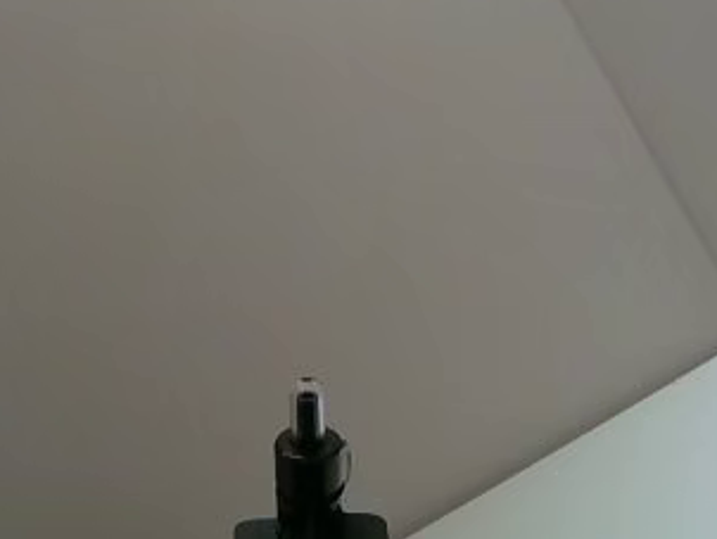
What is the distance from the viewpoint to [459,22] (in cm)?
75.6

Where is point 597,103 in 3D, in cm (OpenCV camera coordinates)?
(19.2, -13.5, 77.3)

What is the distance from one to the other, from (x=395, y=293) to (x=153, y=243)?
196mm

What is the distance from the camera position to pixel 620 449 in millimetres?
716

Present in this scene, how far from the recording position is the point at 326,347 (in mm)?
745

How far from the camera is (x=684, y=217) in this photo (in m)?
0.78

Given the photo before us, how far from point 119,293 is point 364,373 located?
0.20m

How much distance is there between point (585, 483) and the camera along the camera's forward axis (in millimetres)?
696

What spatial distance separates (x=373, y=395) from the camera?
75.2 centimetres

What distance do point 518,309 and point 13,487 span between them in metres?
0.42

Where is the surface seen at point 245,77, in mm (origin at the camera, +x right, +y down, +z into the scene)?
(-89, -152, 732)

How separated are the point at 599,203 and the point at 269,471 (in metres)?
0.34

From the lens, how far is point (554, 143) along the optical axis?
76.9cm

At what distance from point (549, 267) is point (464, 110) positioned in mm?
144

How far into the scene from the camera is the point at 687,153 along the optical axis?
0.71 metres

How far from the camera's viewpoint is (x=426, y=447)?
760 millimetres

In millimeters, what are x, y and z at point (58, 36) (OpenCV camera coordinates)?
(-234, -181, 711)

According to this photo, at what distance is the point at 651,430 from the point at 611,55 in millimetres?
289
